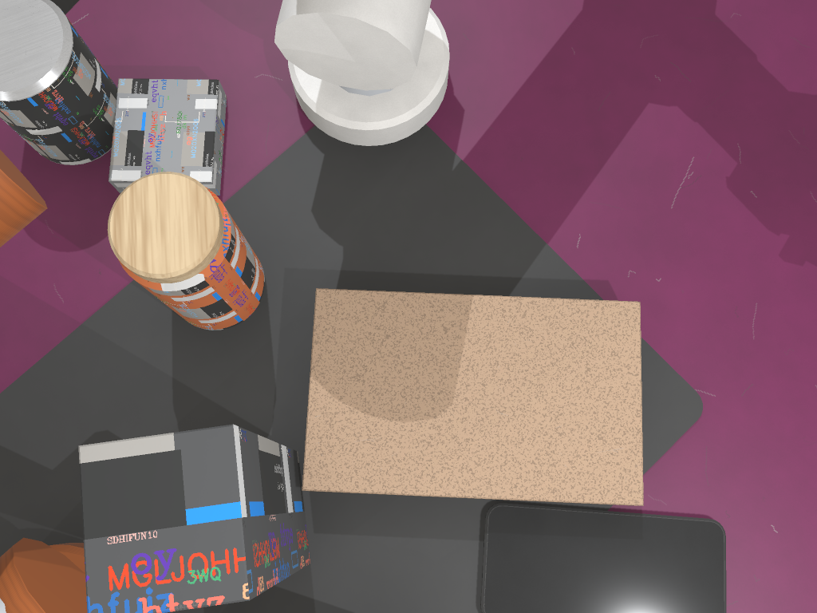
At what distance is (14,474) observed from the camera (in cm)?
57.3

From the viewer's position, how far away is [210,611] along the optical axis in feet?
1.814

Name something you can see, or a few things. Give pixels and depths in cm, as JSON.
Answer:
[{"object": "box", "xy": [168, 130], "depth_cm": 59.8}]

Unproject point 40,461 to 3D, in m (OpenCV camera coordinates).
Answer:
(-0.246, 0.104, 0.574)

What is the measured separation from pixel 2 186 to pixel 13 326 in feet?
0.887

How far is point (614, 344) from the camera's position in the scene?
0.549m

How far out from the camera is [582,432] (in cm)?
53.7

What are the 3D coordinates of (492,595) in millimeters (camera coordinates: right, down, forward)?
(53, 184, 546)

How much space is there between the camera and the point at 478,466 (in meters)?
0.533

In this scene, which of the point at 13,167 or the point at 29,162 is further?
the point at 29,162

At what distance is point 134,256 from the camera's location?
46.1 cm

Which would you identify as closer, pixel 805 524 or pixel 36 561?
pixel 36 561

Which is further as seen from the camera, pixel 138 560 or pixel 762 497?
pixel 762 497

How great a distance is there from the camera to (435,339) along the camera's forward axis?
55.1 cm

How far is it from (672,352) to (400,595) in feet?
0.804

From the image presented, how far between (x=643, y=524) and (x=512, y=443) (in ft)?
0.344

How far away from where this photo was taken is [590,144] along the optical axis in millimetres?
624

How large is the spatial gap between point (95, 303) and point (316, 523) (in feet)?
0.712
